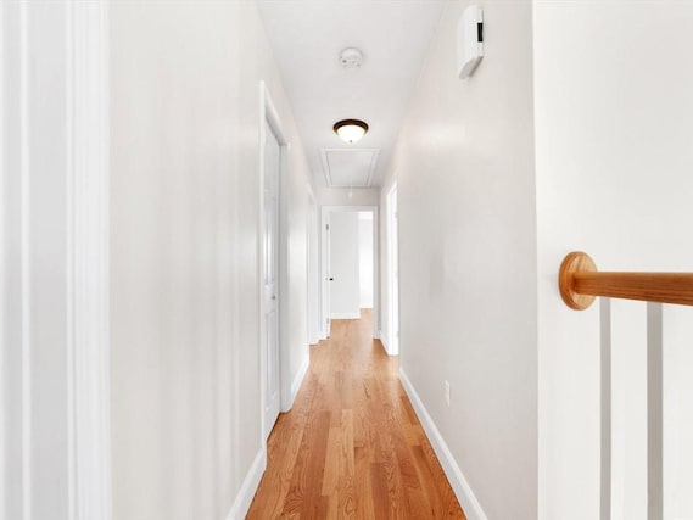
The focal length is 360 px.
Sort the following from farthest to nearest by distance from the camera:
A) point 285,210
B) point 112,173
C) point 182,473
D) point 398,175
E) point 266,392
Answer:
point 398,175
point 285,210
point 266,392
point 182,473
point 112,173

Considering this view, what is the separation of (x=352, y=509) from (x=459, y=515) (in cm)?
47

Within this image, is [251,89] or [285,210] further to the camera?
[285,210]

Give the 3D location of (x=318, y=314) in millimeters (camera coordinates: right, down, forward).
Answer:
(-409, 812, 5355)

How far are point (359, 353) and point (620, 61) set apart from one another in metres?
4.02

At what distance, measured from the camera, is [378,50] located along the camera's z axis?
2276 mm

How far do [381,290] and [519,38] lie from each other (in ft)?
14.3

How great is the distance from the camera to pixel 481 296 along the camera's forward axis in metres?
1.41

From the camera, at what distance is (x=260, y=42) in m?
1.97

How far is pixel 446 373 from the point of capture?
1.91 metres

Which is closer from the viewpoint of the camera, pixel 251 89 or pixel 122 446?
pixel 122 446

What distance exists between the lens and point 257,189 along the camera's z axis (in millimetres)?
1918

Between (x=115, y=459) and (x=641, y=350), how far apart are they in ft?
4.56

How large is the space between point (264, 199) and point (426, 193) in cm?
106

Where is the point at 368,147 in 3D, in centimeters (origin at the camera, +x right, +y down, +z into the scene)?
(25, -127, 409)

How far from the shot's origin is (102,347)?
0.67 metres

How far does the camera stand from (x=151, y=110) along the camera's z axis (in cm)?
88

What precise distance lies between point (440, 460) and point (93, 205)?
2021 mm

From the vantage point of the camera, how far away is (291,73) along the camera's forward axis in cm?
257

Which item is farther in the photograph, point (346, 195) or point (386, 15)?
point (346, 195)

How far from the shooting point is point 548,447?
0.99 metres

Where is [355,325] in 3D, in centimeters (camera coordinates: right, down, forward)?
(17, 124, 679)

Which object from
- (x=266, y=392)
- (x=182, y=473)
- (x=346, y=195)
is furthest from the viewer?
(x=346, y=195)
